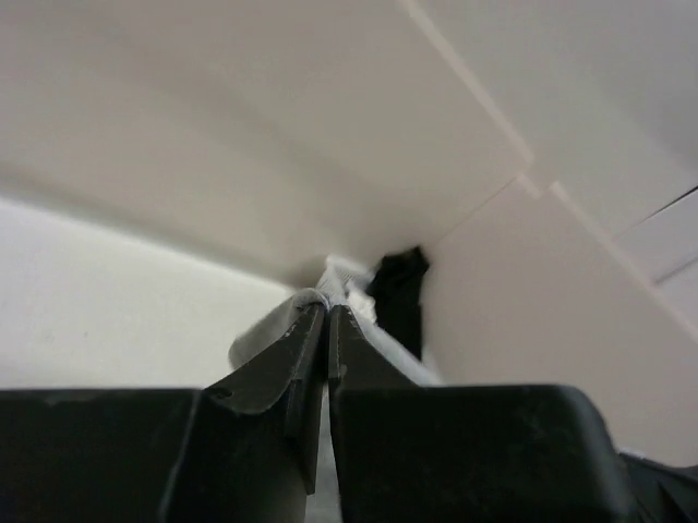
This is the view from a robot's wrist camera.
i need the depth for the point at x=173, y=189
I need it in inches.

27.0 inches

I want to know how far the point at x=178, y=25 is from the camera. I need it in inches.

20.1 inches

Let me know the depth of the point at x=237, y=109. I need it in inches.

24.3 inches

